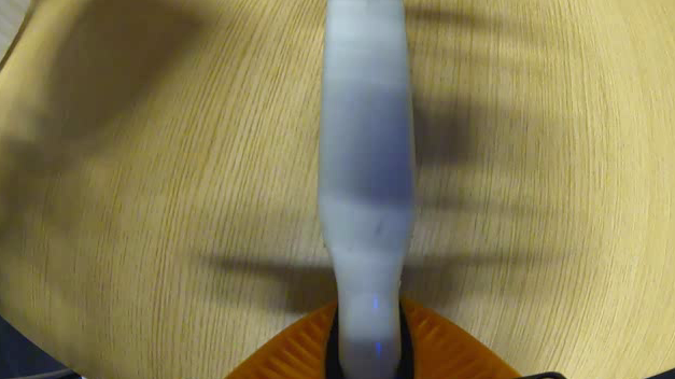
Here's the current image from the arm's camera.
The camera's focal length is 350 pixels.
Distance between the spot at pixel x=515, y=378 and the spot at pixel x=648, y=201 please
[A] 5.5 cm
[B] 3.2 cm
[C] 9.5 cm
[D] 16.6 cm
[D]
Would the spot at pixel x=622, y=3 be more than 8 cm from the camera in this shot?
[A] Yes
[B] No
[A]
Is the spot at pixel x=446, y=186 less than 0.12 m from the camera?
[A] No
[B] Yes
[A]
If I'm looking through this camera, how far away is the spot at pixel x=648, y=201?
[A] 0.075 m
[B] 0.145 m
[B]
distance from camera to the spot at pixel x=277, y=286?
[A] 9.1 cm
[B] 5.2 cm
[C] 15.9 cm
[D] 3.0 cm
[C]
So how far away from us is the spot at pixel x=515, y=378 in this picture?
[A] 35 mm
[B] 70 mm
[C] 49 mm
[B]
